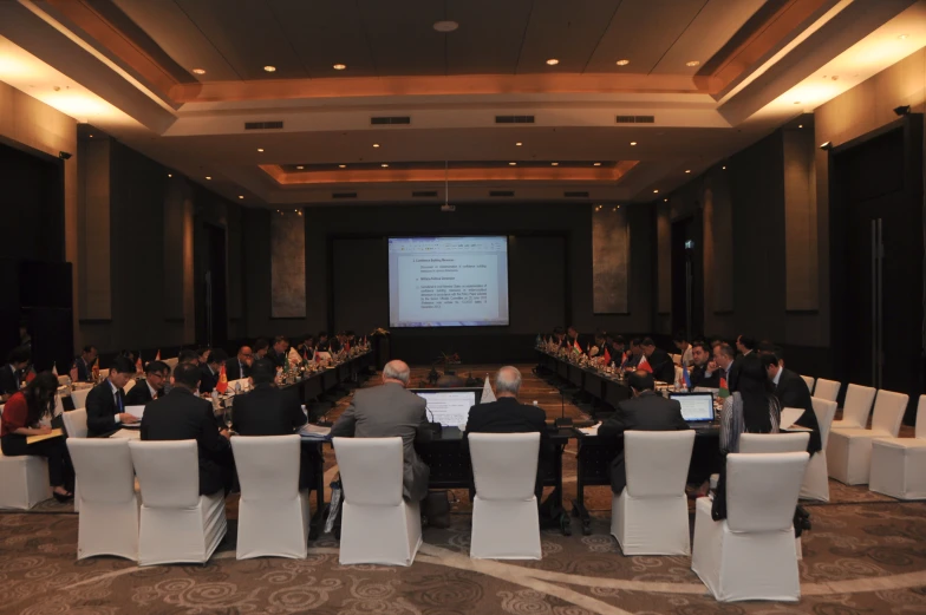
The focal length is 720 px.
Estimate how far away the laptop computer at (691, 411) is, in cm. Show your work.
Opposite edges: (668, 397), (713, 397)
Actual span ≈ 31.6 cm
Span in pixels = 713 - 668 = 45 px
Depth = focal length · actual span / span in pixels = 720 · 31.6 / 45 = 505.6 cm
